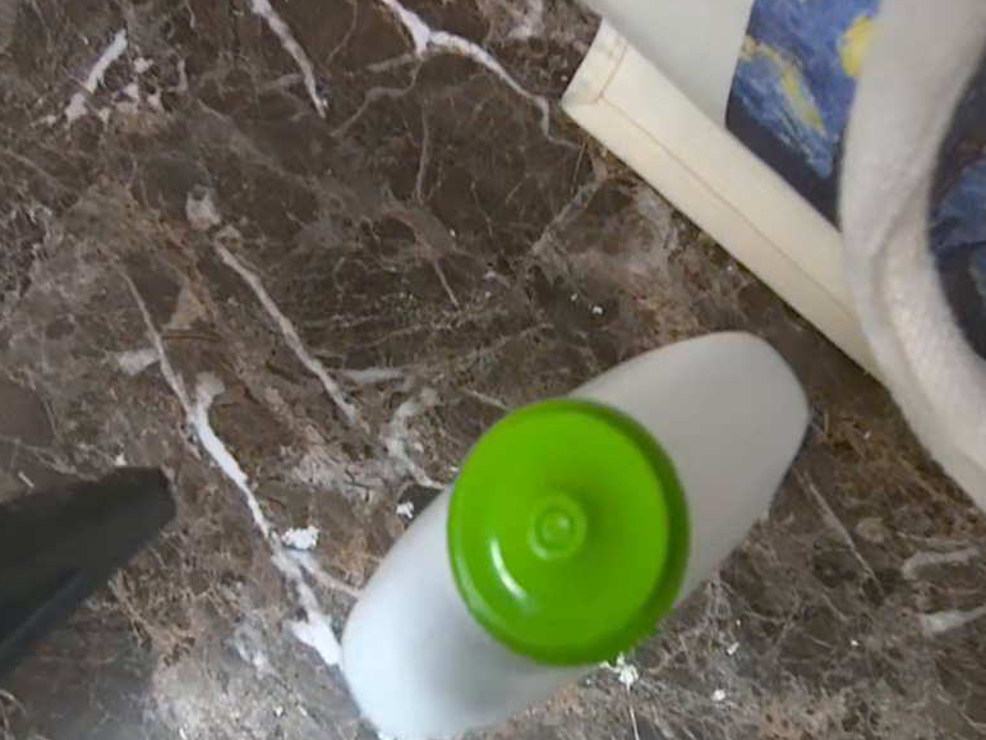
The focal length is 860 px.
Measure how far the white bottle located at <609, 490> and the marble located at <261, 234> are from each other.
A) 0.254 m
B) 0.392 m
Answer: A
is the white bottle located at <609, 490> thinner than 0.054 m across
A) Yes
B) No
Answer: A
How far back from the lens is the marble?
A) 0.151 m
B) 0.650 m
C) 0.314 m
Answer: C
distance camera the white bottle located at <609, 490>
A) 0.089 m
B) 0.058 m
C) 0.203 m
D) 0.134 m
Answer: A
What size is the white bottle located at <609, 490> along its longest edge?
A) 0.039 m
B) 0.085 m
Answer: B
